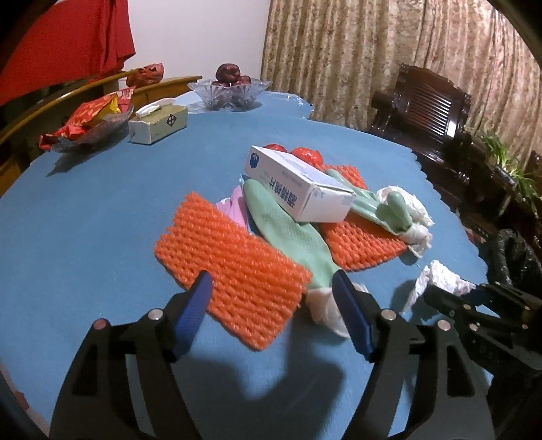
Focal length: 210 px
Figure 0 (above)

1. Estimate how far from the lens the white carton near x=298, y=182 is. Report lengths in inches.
5.9 inches.
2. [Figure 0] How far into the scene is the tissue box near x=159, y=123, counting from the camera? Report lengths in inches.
13.8 inches.
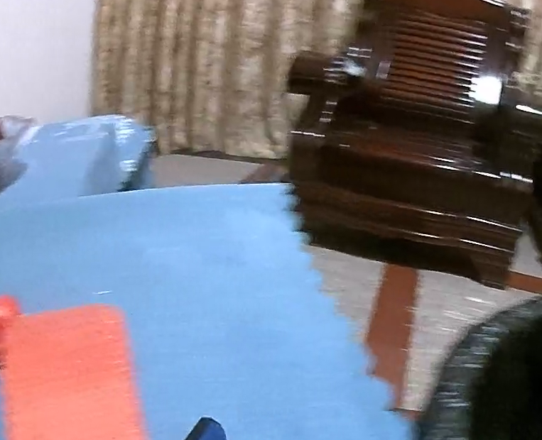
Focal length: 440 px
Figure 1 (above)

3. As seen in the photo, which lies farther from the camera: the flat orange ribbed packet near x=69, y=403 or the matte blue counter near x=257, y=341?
The matte blue counter.
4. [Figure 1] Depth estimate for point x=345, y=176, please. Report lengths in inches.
53.3 inches.
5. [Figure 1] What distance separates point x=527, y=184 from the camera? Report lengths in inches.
45.6 inches.
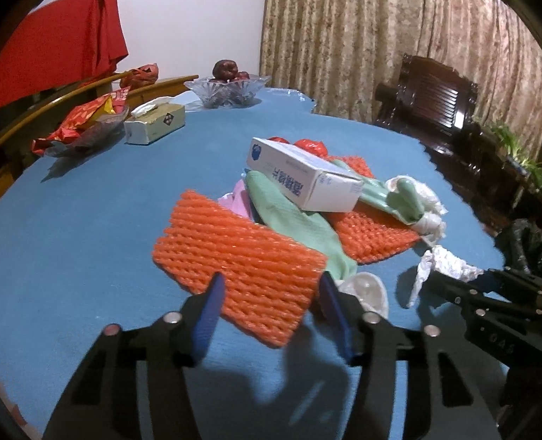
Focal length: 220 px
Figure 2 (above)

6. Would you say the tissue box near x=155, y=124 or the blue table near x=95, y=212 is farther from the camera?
The tissue box.
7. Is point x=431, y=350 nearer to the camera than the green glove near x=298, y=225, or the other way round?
Point x=431, y=350.
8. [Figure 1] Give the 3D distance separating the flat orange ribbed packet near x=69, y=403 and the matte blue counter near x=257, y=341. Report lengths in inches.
5.9 inches.
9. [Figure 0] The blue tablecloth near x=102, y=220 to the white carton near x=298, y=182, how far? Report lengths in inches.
9.5 inches.
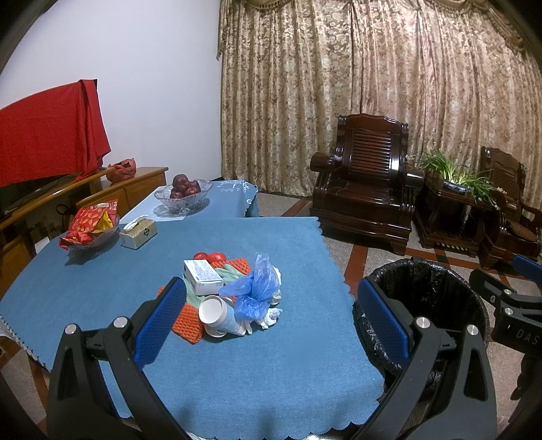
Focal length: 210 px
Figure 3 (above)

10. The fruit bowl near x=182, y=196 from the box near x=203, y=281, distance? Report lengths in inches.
22.9 inches.
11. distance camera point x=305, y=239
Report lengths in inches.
24.9 inches.
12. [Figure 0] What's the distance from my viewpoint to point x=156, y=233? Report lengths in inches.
7.7 inches.
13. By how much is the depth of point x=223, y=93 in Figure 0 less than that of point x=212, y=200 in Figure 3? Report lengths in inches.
18.0 inches.
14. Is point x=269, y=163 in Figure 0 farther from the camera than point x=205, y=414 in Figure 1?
No.
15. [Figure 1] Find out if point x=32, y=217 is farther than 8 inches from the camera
Yes.
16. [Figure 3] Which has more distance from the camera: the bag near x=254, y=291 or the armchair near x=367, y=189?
The armchair.
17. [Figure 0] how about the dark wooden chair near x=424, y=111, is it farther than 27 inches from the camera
Yes.
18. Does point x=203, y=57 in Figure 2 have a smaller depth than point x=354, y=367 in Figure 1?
No.
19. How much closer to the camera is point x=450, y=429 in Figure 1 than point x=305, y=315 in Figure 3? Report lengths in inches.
6.6 inches.
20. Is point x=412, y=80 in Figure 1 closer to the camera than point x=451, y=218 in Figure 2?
No.
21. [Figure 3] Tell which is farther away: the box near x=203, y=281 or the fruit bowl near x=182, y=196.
The fruit bowl.
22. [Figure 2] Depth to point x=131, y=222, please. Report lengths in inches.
8.1 inches.
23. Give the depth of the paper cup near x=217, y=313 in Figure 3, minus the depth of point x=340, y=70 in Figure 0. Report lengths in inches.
-53.3 inches.
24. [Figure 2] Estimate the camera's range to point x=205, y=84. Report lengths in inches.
19.6 inches.
